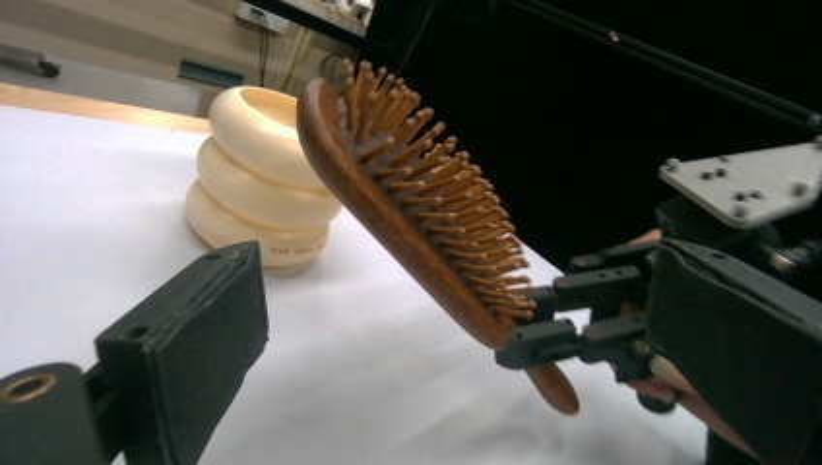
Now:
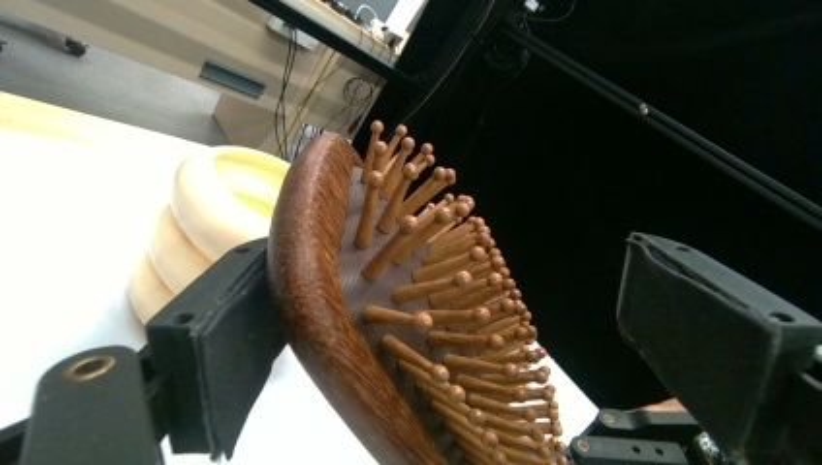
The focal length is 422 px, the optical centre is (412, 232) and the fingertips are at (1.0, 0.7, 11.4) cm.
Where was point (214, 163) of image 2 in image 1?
[241, 96]
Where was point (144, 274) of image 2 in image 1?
[197, 197]
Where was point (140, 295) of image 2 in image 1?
[197, 217]
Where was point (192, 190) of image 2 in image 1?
[228, 118]
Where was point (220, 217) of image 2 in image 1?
[258, 134]
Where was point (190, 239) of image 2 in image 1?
[236, 159]
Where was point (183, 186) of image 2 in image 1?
[218, 117]
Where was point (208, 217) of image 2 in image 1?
[248, 136]
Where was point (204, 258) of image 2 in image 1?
[251, 174]
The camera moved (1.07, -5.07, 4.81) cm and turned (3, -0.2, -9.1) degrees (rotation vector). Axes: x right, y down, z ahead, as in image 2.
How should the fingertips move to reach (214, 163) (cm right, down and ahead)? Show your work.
Same point in image 1: (241, 96)
Lens distortion: small
With the camera's turn undone = (241, 96) rotated by (-3, 0.2, 9.1) degrees = (267, 96)
Shift in y = 96 - 163 = -67 px
Pixels from centre = 96 - 232 = -136 px
Depth = (focal length * move down - pixels from centre * move ahead) / shift = (422 * (-5.07) - (-136) * 4.81) / (-67) = (-2139.54 - (-654.16)) / (-67) = -1485.38 / (-67) = 22.2 cm
Right of the camera = (x - centre x) * depth / focal length = (214 - 412) * 22.2 / 422 = -10.4 cm
Down from the camera = (y - centre y) * depth / focal length = (163 - 232) * 22.2 / 422 = -3.6 cm
From the fingertips = (right, down, depth) - fingertips = (-10.4, -3.6, 22.2) - (1.0, 0.7, 11.4) = (-11.4, -4.3, 10.8) cm
Between the fingers? no
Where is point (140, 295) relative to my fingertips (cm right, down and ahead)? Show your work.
Same point in image 1: (197, 217)
Lens distortion: small
With the camera's turn undone = (197, 217) rotated by (-3, 0.2, 9.1) degrees = (203, 205)
Shift in y = 205 - 295 = -90 px
Pixels from centre = 205 - 232 = -27 px
Depth = (focal length * move down - pixels from centre * move ahead) / shift = (422 * (-5.07) - (-27) * 4.81) / (-90) = (-2139.54 - (-129.87)) / (-90) = -2009.67 / (-90) = 22.3 cm
Right of the camera = (x - centre x) * depth / focal length = (140 - 412) * 22.3 / 422 = -14.4 cm
Down from the camera = (y - centre y) * depth / focal length = (295 - 232) * 22.3 / 422 = 3.3 cm
From the fingertips = (right, down, depth) - fingertips = (-14.4, 3.3, 22.3) - (1.0, 0.7, 11.4) = (-15.4, 2.6, 10.9) cm
Between the fingers? no
